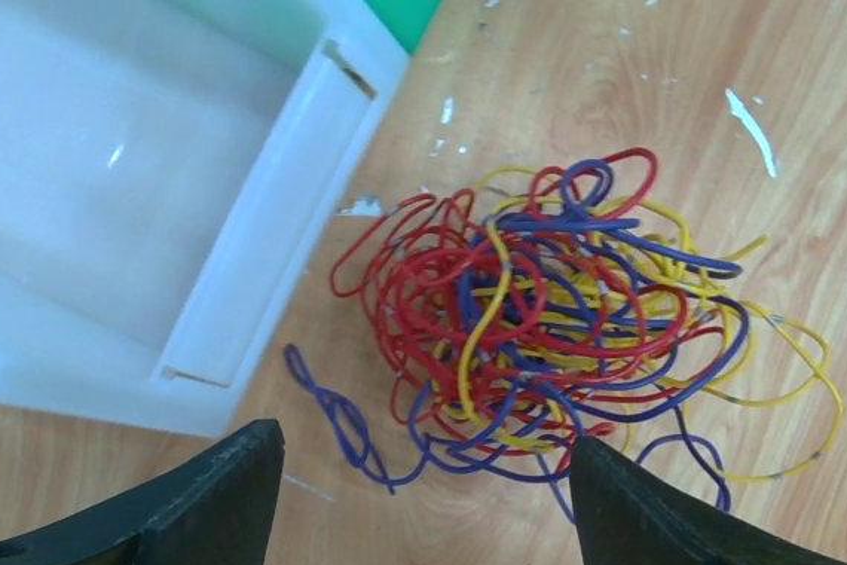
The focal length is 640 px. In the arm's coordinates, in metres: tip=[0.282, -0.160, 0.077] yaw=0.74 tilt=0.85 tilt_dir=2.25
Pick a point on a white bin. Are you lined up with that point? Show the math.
White bin: at (72, 162)
Going straight down, the gripper lands at: (413, 414)
Gap right in the picture ≈ -0.108 m
Gap up in the picture ≈ 0.077 m
Picture right, in the arm's axes = (cos(yaw), sin(yaw)) = (cos(0.74), sin(0.74)) = (0.738, 0.674)
Picture up, in the arm's axes = (-sin(yaw), cos(yaw)) = (-0.674, 0.738)
Move = gap right · picture right + gap up · picture up = -0.108 · (0.738, 0.674) + 0.077 · (-0.674, 0.738) = (-0.132, -0.016) m
Goal = tip + move = (0.282, -0.160) + (-0.132, -0.016) = (0.150, -0.176) m
Distance to move = √((-0.132)² + (-0.016)²) = 0.133 m
Lined up (within 0.02 m)? 0.133 ≥ 0.02, so no
